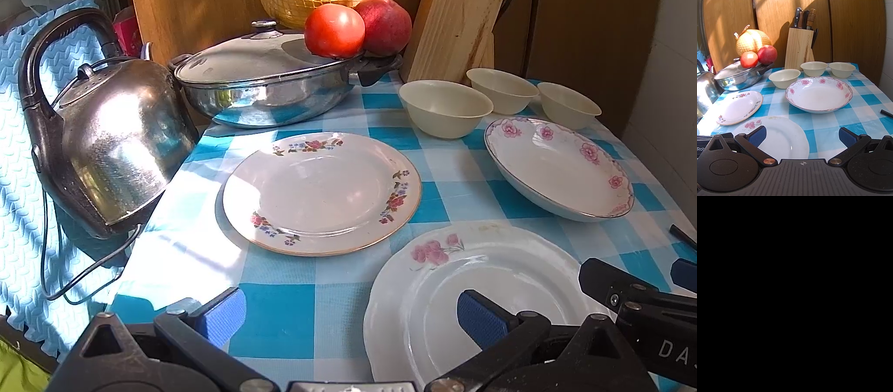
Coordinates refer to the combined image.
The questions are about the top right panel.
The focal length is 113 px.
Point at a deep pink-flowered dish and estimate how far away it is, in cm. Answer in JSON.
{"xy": [818, 94], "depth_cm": 33.0}
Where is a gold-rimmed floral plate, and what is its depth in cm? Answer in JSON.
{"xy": [739, 108], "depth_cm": 30.6}
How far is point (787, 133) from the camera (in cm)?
21.1
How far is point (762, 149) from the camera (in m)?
0.191
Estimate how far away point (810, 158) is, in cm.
17.6
